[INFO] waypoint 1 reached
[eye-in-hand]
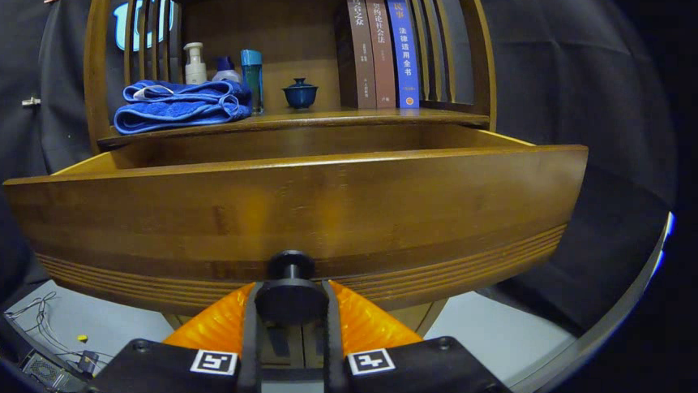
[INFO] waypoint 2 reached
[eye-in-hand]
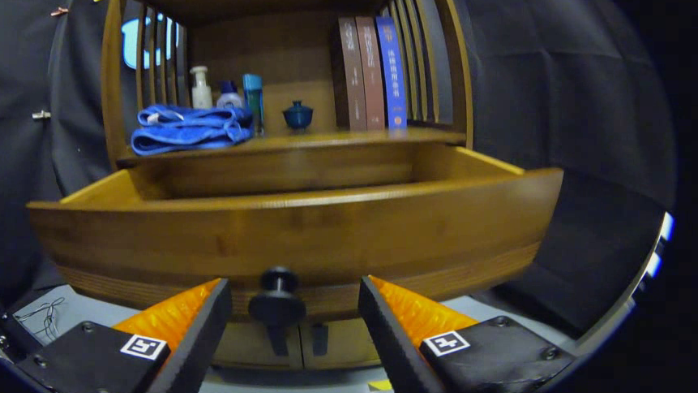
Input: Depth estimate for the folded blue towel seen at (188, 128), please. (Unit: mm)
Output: The camera is 319 mm from the folded blue towel seen at (188, 128).
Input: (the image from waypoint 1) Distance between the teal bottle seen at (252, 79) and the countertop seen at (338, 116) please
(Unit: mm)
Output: Roughly 251 mm in a straight line.
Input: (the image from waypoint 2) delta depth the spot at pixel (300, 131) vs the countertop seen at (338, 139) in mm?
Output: 174 mm.
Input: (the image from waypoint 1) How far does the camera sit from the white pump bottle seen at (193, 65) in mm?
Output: It's about 394 mm away.
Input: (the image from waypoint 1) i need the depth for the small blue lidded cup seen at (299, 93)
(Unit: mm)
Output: Roughly 471 mm from the viewpoint.
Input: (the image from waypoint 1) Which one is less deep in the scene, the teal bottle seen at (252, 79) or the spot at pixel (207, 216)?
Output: Going with the spot at pixel (207, 216).
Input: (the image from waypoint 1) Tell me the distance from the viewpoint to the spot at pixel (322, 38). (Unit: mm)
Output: Its depth is about 524 mm.
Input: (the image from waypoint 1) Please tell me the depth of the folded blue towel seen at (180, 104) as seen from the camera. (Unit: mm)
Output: It's about 260 mm away.
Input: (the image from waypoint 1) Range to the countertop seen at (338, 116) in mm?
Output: 301 mm, roughly.
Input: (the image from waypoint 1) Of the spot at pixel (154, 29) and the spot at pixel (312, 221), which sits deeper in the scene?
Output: My answer is the spot at pixel (154, 29).
